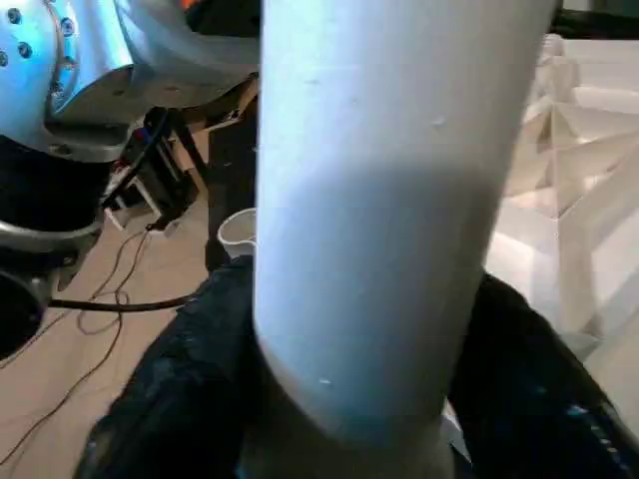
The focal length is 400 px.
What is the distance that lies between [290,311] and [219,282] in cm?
2.5

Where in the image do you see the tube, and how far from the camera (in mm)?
(389, 199), 53 mm

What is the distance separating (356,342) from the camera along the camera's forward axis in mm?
62

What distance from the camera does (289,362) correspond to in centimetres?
6.7

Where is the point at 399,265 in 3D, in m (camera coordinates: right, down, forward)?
(0.012, 0.003, 0.057)

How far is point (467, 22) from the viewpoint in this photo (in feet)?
0.15

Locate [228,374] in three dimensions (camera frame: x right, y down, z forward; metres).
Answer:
(-0.015, 0.022, 0.064)

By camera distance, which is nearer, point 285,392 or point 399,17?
point 399,17

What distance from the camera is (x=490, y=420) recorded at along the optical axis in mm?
68

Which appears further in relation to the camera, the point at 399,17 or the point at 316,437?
the point at 316,437

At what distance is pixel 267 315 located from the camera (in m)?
0.07

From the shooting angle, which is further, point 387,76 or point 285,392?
point 285,392

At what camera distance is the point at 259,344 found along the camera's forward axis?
0.07m

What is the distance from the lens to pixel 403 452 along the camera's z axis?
2.96 inches

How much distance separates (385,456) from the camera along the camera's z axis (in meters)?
0.07

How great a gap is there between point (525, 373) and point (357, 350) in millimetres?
29
